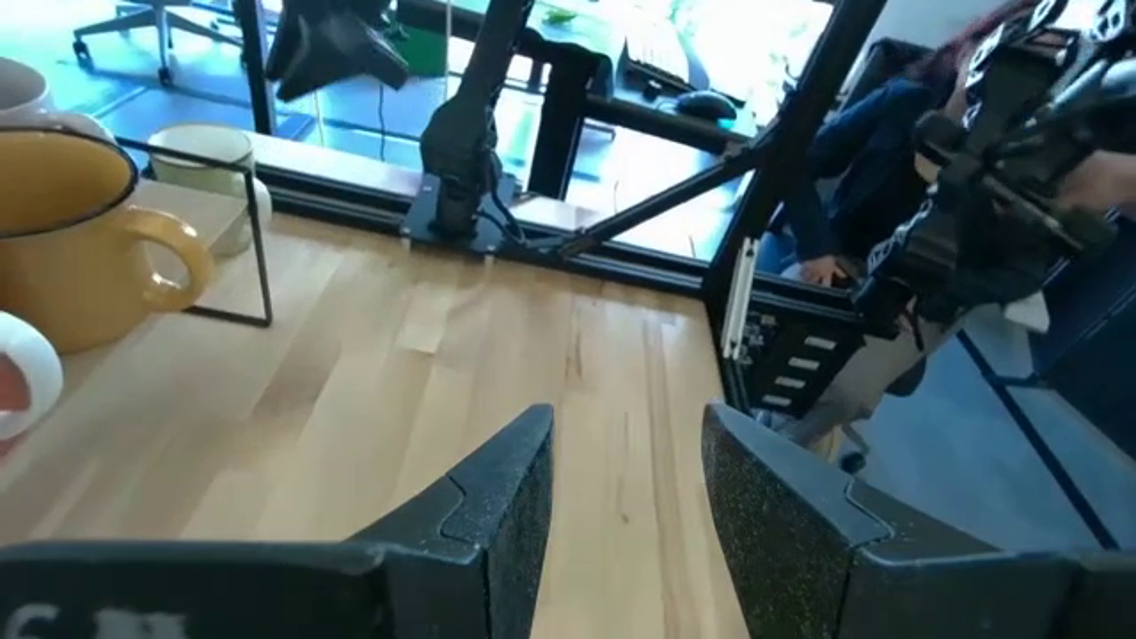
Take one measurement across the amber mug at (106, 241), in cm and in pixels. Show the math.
Actual span ≈ 12.4 cm
Edge pixels: (106, 142), (106, 341)
Apparent span = 341 − 142 = 199 px
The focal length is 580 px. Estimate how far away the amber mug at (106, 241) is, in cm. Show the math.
Distance = focal length × actual span / apparent span = 580 × 12.4 / 199 = 36.1 cm
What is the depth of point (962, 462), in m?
1.973
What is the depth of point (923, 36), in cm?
154.0
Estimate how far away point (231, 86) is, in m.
2.679
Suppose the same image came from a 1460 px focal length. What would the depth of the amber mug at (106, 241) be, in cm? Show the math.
Distance = focal length × actual span / apparent span = 1460 × 12.4 / 199 = 91.0 cm
